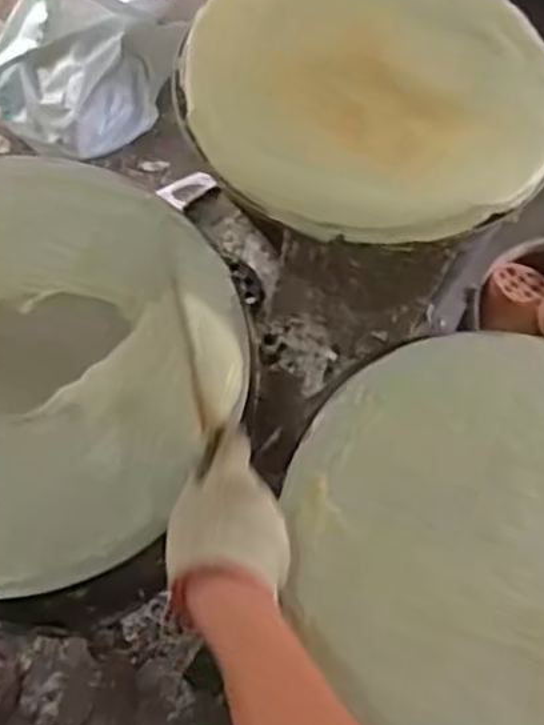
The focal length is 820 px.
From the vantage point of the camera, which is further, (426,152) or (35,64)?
(35,64)

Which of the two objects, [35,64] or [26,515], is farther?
[35,64]

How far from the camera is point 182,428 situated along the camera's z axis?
2.215ft

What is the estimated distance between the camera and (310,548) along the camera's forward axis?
0.66 meters

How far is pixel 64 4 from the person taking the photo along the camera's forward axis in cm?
170.1

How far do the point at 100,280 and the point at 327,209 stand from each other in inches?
8.60

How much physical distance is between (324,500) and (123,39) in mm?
1446

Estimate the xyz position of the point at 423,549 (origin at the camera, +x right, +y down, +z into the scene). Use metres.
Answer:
(0.115, 0.144, 0.656)

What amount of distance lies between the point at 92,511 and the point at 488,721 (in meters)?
0.33

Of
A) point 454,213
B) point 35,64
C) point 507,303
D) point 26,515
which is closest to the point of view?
point 26,515

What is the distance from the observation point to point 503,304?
1.18m

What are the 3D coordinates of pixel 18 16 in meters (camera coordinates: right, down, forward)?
(-0.556, -0.755, 1.731)

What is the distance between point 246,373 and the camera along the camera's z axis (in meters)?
0.70

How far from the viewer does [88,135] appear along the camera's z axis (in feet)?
5.69

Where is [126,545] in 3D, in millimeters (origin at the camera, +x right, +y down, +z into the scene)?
(-112, 137, 624)

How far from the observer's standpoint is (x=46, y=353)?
0.69 metres

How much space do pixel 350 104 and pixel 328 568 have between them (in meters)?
0.44

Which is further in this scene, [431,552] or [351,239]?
[351,239]

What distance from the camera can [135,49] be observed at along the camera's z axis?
1.82 meters

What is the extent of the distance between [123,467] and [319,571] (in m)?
0.17

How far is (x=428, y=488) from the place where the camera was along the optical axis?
66.7 centimetres

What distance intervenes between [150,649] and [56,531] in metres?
0.81

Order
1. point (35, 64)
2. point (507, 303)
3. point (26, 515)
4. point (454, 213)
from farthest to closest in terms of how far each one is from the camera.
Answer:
point (35, 64) → point (507, 303) → point (454, 213) → point (26, 515)
